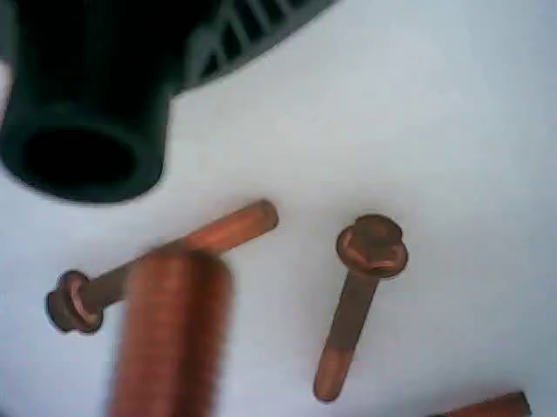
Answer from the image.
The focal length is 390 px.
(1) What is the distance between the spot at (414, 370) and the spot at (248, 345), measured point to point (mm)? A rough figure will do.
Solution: 92
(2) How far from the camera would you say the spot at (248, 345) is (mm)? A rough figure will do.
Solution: 220
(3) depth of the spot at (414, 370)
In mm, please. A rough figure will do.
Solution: 218
